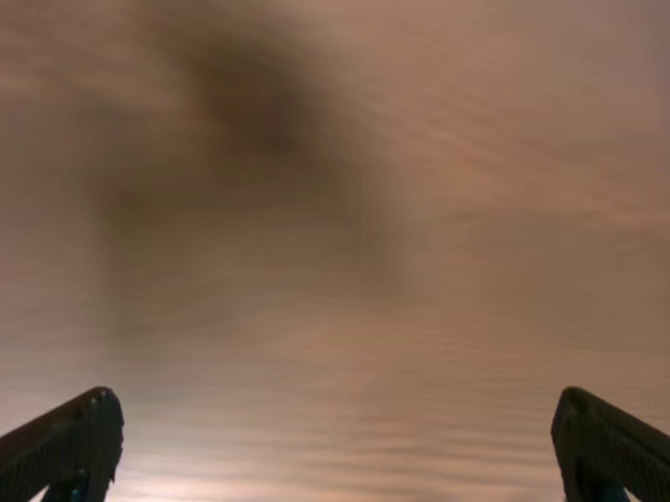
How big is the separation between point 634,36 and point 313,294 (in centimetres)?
34.9

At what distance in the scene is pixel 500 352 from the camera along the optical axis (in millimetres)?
281

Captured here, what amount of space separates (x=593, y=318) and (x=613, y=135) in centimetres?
14.2

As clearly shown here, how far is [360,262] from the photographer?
253mm

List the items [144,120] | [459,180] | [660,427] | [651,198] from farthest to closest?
[651,198] → [660,427] → [459,180] → [144,120]

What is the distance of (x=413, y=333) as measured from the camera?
0.260m

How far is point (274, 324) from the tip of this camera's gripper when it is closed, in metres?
0.139

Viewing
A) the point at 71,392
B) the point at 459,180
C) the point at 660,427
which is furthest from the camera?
the point at 660,427

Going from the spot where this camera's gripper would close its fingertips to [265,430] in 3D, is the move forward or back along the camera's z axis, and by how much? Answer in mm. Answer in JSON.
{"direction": "forward", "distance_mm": 127}

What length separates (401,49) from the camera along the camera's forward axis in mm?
281

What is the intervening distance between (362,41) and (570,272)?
0.676 feet

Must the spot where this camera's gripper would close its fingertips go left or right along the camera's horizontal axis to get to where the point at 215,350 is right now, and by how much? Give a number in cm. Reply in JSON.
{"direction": "left", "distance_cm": 5.6}

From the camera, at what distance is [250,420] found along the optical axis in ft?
0.724

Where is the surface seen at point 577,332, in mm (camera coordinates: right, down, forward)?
(164, 55, 307)

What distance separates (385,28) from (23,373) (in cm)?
26.5

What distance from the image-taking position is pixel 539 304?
0.976 ft

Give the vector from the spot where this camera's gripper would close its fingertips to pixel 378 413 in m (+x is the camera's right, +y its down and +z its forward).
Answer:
(0.026, 0.054, 0.151)

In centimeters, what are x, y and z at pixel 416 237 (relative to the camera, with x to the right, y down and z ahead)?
(4.8, -0.8, 26.9)

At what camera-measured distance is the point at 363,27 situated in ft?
0.894

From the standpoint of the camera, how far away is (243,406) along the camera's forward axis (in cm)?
22.0

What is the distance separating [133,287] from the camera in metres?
0.208

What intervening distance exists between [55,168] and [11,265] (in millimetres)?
47

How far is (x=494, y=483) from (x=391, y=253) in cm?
15.1

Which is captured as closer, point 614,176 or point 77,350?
point 77,350

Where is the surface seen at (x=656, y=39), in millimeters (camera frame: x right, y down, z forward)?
(270, -178, 380)

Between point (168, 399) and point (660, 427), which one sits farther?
point (660, 427)
